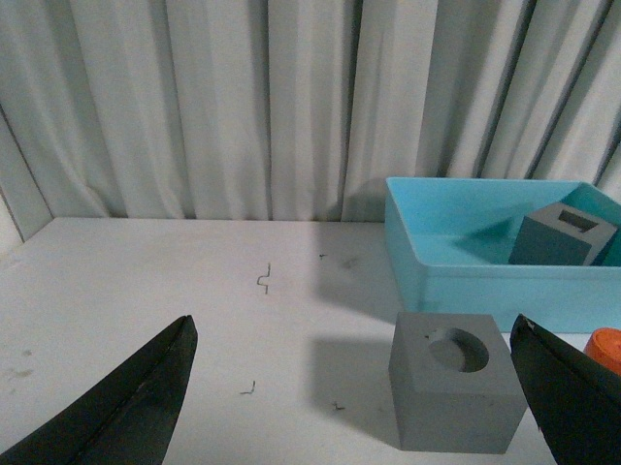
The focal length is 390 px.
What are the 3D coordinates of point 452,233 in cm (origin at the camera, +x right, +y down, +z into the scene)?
(23.6, -0.7, 64.0)

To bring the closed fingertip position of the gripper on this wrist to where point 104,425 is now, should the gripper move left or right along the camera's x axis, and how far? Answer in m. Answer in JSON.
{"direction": "left", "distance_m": 0.043}

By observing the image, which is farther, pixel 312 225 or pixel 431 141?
pixel 312 225

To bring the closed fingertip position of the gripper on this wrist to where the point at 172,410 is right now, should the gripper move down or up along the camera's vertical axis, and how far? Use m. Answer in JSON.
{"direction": "down", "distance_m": 0.018}

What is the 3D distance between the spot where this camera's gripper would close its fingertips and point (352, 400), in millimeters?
309

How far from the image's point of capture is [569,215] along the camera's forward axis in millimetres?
549

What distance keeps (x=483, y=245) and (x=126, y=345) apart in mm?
533

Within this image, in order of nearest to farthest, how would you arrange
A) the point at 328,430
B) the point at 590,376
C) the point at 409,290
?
the point at 590,376 < the point at 328,430 < the point at 409,290

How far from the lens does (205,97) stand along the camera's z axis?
54.9 cm

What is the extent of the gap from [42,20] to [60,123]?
0.14 metres

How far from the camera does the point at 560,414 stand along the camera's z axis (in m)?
0.08

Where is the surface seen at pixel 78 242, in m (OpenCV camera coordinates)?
(-0.372, 0.007, 0.617)

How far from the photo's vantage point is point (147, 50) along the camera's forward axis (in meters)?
0.52

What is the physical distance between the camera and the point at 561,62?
510 millimetres

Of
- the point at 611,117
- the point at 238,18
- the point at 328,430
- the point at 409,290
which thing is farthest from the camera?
the point at 611,117

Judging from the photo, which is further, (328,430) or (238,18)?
(238,18)

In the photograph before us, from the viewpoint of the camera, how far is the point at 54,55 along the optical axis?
528 mm

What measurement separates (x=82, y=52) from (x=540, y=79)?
0.62 m

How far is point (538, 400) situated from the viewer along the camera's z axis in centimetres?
8.9

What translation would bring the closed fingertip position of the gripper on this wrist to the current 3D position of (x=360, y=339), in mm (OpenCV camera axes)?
(49, 96, 345)

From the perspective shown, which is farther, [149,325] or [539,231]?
[539,231]

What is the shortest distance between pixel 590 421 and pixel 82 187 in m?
0.73

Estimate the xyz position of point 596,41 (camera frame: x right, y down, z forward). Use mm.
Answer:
(374, -258, 503)

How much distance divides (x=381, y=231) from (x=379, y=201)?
4.9cm

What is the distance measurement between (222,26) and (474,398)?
20.05 inches

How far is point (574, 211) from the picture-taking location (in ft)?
1.80

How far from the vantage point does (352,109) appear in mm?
567
